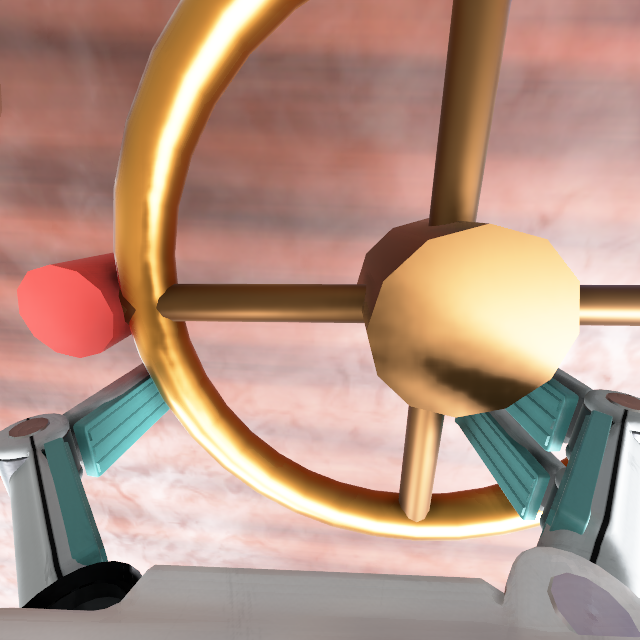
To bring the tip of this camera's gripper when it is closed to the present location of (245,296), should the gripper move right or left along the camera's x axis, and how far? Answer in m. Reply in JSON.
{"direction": "left", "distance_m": 0.023}

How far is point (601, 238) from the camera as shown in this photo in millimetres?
201

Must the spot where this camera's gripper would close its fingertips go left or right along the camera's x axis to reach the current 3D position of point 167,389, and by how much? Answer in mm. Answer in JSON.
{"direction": "left", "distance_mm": 50}

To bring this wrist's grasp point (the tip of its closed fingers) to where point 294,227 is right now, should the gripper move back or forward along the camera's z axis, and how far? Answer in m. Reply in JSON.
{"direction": "forward", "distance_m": 0.081}

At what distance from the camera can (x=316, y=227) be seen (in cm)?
20.9

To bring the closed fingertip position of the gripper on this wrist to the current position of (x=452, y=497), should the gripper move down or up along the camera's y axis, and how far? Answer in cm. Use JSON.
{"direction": "down", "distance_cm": 4.8}

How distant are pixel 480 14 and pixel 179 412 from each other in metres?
0.13

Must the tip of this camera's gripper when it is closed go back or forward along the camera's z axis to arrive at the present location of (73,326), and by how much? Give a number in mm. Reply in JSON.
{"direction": "back", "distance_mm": 42}

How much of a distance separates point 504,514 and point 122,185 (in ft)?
0.53

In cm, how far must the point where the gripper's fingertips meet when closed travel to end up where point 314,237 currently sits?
11.6

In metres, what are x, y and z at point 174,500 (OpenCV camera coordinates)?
(-0.152, 0.189, 0.312)

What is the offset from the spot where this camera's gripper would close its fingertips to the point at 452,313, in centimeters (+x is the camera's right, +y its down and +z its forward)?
(2.9, -2.4, -6.1)

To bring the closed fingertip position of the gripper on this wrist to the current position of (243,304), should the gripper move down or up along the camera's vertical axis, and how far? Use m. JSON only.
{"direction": "up", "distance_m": 0.027}

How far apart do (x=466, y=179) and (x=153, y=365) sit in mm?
103

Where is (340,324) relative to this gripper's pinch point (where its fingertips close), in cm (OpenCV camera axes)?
(1.5, -1.9, 10.4)

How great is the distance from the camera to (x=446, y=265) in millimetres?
64

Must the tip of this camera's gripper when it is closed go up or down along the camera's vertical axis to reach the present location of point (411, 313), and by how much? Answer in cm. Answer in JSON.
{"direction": "up", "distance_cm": 2.4}

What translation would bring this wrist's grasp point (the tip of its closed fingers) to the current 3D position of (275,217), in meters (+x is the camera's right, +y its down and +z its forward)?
(-0.032, -0.094, 0.080)

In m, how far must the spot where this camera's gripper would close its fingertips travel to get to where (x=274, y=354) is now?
0.12

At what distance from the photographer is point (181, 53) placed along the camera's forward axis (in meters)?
0.07
